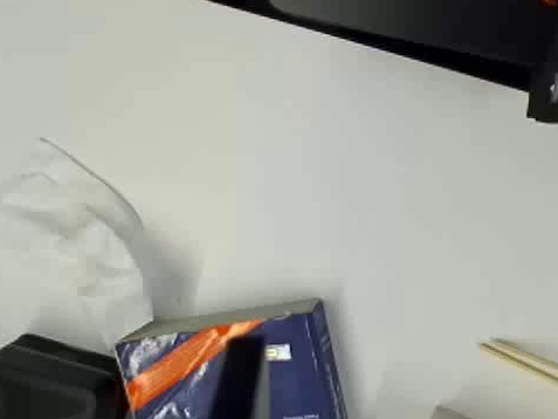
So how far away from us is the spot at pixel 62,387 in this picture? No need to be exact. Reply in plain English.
From the look of it, the spot at pixel 62,387 is 73 centimetres from the camera.
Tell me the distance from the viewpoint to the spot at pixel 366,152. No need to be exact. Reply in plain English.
The spot at pixel 366,152 is at a depth of 72 centimetres.
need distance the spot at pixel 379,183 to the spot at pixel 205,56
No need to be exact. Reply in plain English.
The segment joining the spot at pixel 379,183 and the spot at pixel 205,56 has a length of 18 centimetres.
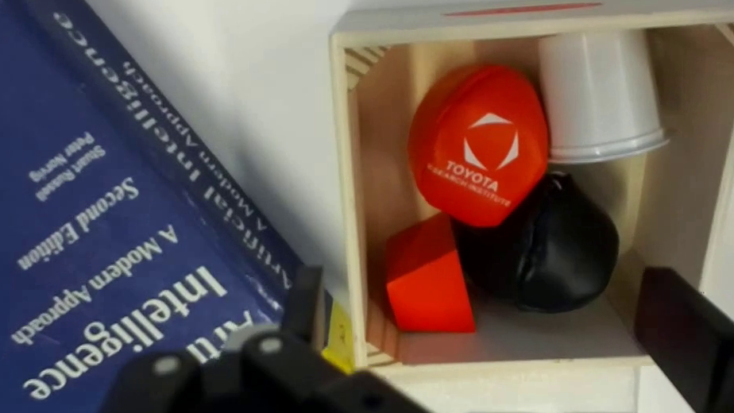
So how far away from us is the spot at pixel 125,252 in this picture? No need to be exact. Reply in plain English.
From the look of it, the spot at pixel 125,252 is 23 centimetres from the camera.
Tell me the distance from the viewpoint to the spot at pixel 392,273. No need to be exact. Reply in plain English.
The spot at pixel 392,273 is at a depth of 24 centimetres.
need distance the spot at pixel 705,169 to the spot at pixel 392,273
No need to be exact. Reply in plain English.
The segment joining the spot at pixel 705,169 and the spot at pixel 392,273 has a length of 12 centimetres.
